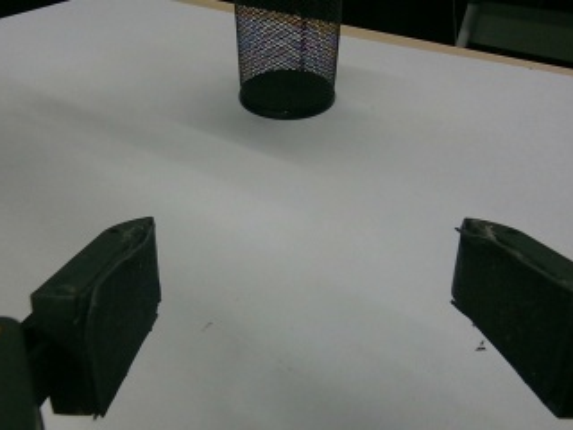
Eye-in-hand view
est. distance the point at (570, 235) to the point at (466, 86) (centimeters):
18
distance between the point at (224, 239) and the point at (477, 128) (centimeters):
22
d(the point at (72, 81), the point at (140, 20)) (centimeters):
18
